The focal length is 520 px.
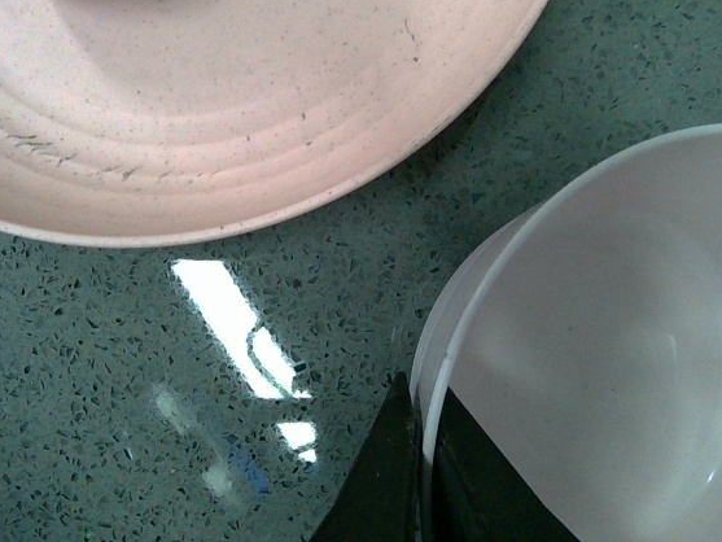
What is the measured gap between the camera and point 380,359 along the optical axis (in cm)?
15.0

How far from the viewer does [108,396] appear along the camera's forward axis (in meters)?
0.149

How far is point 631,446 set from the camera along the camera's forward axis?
14.1 centimetres

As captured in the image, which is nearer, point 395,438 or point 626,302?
point 395,438

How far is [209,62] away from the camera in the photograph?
5.89 inches

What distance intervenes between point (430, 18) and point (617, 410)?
0.122 metres

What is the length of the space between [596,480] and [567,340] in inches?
1.55

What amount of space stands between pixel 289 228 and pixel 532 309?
7.2cm

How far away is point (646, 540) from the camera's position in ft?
0.443

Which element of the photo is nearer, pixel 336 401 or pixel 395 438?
pixel 395 438

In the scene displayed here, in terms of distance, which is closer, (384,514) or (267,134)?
(384,514)

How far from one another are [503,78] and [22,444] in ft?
0.584

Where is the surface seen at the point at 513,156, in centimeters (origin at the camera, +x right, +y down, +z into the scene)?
(4.5, -3.4, 15.3)

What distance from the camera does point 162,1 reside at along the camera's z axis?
0.151 metres

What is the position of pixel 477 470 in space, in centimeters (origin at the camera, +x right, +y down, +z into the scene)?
(1.7, 2.9, 7.4)

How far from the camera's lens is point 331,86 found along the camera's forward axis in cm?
14.8

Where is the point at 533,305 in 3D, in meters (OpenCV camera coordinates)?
(0.045, 0.009, 0.136)

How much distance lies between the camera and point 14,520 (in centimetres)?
14.8

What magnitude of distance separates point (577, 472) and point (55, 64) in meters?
0.188

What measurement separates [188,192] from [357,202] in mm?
47

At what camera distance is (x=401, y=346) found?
0.493 feet
